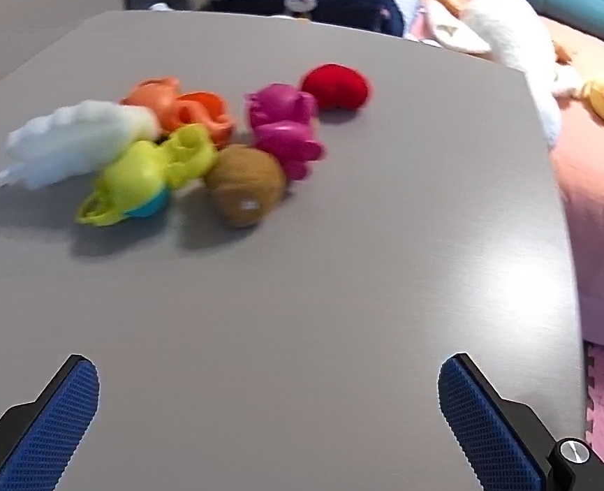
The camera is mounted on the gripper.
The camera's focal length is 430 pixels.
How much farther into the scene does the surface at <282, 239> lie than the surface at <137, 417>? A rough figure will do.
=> About 6 centimeters.
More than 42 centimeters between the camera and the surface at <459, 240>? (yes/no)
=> No.
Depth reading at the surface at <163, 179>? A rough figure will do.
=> About 20 centimeters.
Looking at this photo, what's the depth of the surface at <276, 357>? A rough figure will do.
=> About 17 centimeters.
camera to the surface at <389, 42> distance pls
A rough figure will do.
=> About 38 centimeters.
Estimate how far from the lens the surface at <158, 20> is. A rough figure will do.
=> About 41 centimeters.
